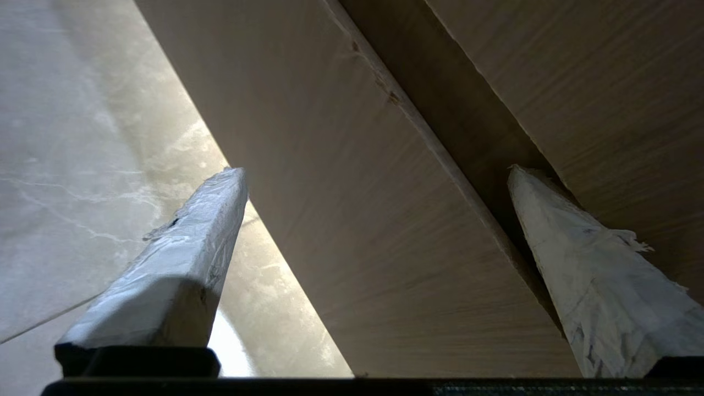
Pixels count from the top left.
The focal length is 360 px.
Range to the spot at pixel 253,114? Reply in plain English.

It's about 23.9 cm away.

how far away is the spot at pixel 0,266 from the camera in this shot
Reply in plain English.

42.3 cm, roughly.

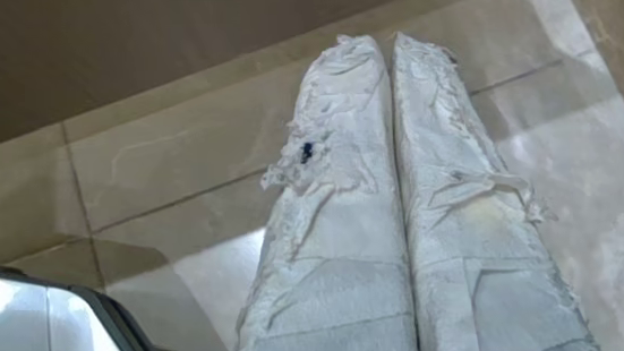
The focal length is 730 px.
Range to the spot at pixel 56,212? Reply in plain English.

It's about 74.3 cm away.

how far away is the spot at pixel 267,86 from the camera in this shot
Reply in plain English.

74.9 cm, roughly.

